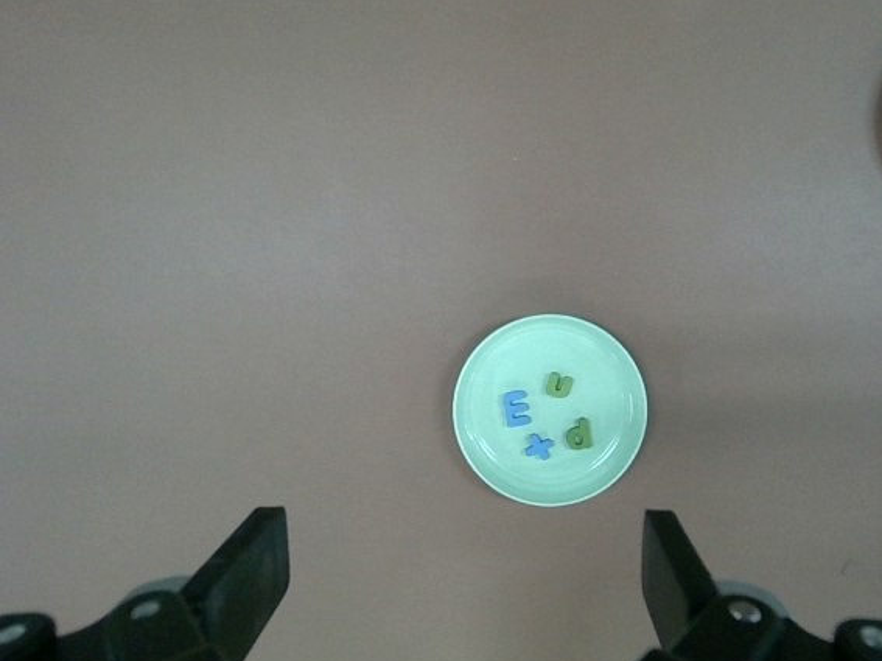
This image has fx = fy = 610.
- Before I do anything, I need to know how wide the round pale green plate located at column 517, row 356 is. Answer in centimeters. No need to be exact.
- around 20 centimeters
